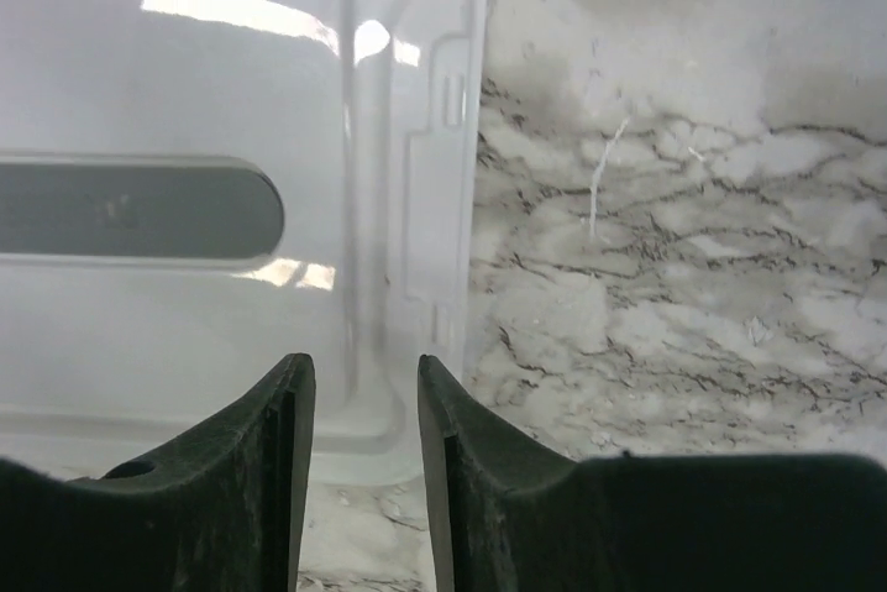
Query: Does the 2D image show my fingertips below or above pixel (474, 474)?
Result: above
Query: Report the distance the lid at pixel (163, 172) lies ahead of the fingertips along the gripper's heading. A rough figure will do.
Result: 3 in
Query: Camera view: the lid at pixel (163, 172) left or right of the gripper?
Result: left
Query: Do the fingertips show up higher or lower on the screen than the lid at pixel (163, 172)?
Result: lower
